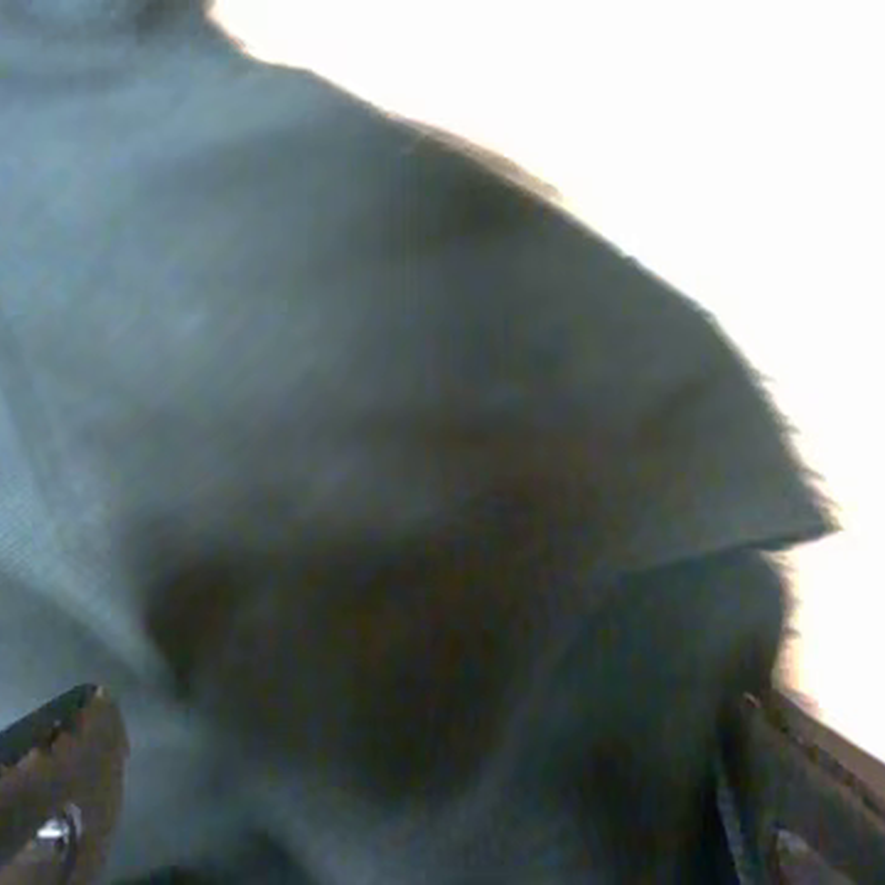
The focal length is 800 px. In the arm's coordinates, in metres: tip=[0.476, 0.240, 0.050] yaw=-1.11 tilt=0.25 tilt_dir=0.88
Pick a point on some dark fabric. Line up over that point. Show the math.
Dark fabric: pixel (121, 345)
Where the gripper would land: (439, 618)
Error right in the picture ≈ -0.058 m
Error up in the picture ≈ 0.041 m
Picture right, in the arm's axes = (cos(yaw), sin(yaw)) = (cos(-1.11), sin(-1.11)) = (0.445, -0.896)
Picture up, in the arm's axes = (-sin(yaw), cos(yaw)) = (0.896, 0.445)
Move = error right × picture right + error up × picture up = -0.058 × (0.445, -0.896) + 0.041 × (0.896, 0.445) = (0.011, 0.070) m
Target = tip + move = (0.476, 0.240) + (0.011, 0.070) = (0.487, 0.310) m
Length of the move = √(0.011² + 0.070²) = 0.071 m
Lined up before moving (within 0.02 m)? 0.071 ≥ 0.02, so no
